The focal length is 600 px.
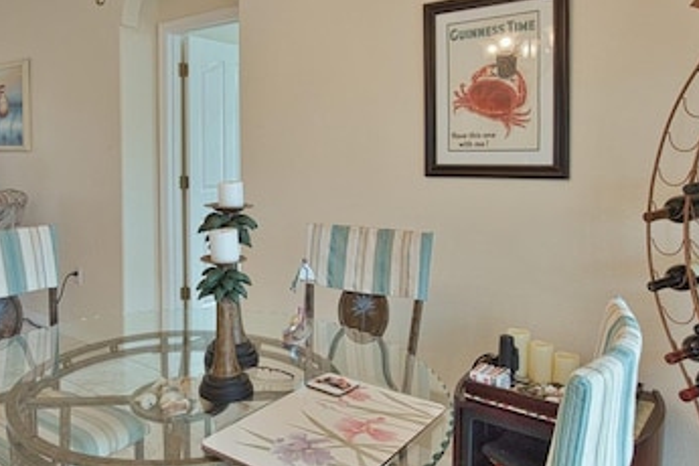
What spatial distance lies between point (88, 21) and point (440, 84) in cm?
251

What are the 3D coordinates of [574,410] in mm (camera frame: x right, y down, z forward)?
(309, 247, 953)

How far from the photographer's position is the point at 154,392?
154 centimetres

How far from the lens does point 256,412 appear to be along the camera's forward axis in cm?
139

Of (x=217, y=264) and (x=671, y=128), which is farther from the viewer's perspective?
(x=671, y=128)

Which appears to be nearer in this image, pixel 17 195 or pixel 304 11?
pixel 304 11

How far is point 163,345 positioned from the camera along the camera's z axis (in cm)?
194

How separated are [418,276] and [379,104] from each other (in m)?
0.76

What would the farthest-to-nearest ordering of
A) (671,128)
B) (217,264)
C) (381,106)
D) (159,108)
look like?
1. (159,108)
2. (381,106)
3. (671,128)
4. (217,264)

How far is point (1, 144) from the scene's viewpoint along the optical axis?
4322 mm

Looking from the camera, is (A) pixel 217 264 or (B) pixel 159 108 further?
(B) pixel 159 108

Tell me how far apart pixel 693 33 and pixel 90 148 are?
325 centimetres

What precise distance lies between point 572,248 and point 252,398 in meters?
1.24

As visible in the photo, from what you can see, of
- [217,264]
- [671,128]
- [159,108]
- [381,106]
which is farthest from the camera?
[159,108]

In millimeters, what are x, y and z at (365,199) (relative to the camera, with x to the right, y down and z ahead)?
(54, -146, 2552)

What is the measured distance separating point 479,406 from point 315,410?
2.21ft

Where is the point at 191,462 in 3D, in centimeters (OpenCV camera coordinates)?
(-31, 44, 118)

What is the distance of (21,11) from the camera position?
3950 millimetres

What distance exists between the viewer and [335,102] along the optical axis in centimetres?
257

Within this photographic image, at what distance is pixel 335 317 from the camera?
2.75 m

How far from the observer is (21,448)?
4.15ft

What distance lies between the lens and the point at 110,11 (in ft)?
11.2

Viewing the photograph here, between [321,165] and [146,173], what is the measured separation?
157cm
